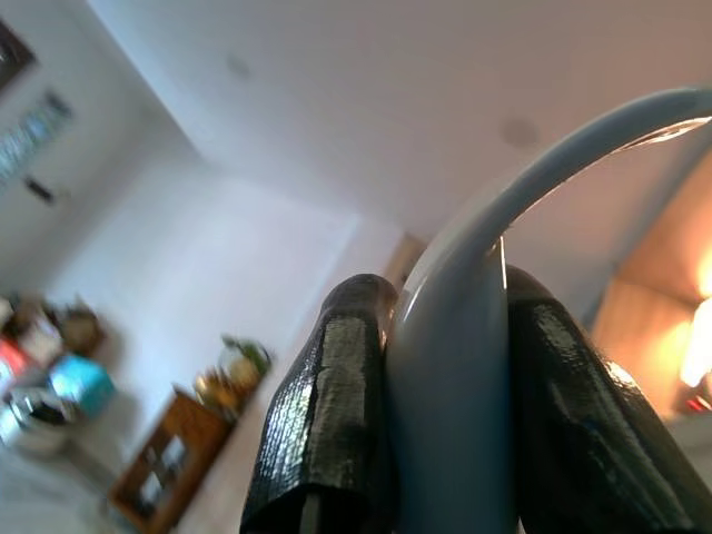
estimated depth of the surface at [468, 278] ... 7 cm
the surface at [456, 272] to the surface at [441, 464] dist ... 3 cm
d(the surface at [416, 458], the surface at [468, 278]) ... 3 cm
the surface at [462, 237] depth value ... 7 cm
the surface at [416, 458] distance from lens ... 7 cm
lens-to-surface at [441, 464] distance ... 7 cm
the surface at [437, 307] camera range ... 7 cm
